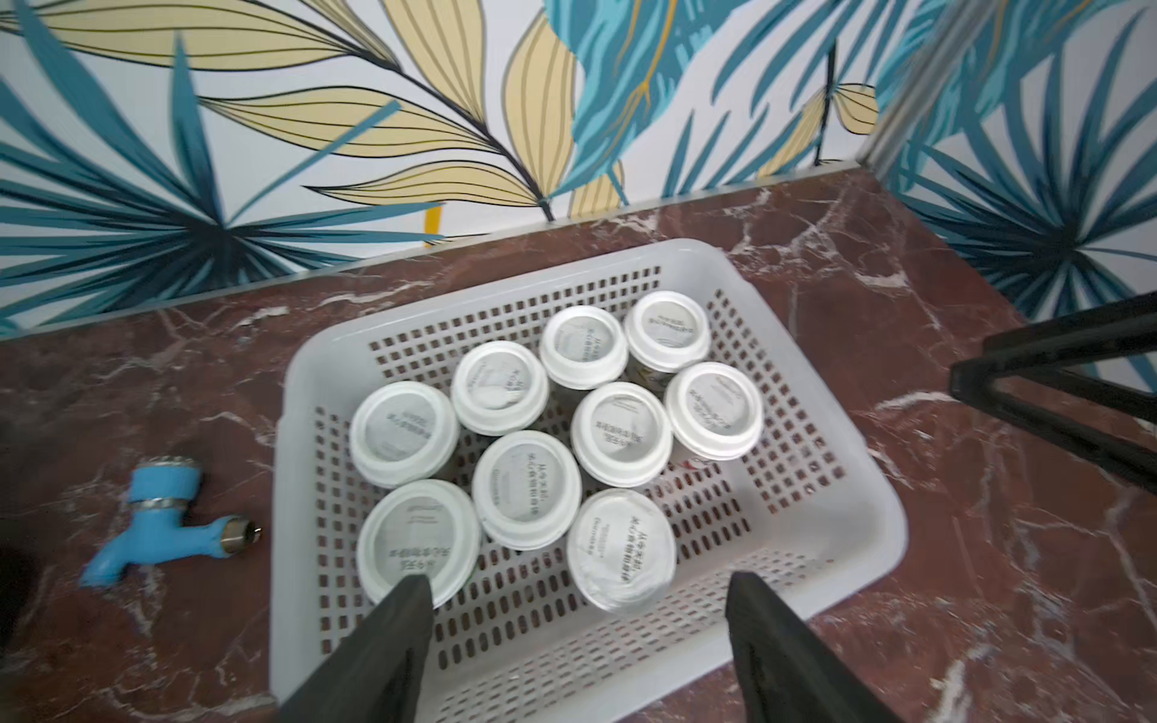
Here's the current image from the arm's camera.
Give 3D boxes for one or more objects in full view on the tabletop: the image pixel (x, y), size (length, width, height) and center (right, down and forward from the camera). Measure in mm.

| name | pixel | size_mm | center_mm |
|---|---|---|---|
| blue plastic faucet | [162, 489] | [116, 73, 37] | [-300, 109, 309] |

